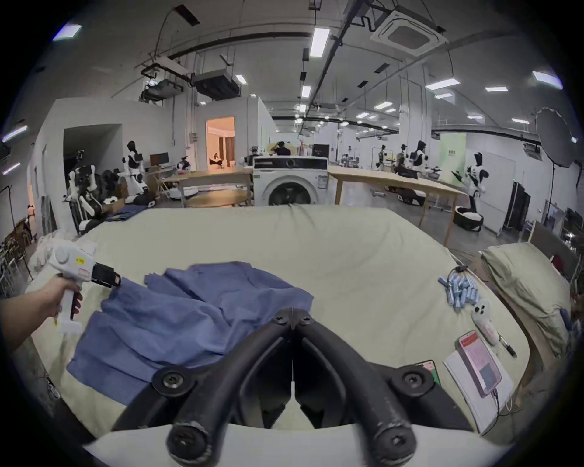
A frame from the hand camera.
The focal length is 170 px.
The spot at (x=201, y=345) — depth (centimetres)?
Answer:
It's roughly 23.0cm from the lens.
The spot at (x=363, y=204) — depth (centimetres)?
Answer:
Roughly 343.4cm from the viewpoint.
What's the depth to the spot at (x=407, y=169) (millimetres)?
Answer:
About 1718mm.
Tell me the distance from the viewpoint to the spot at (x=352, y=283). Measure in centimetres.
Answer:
About 39.6cm.
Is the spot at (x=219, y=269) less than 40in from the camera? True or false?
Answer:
True
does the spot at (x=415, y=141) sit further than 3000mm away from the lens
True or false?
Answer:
True
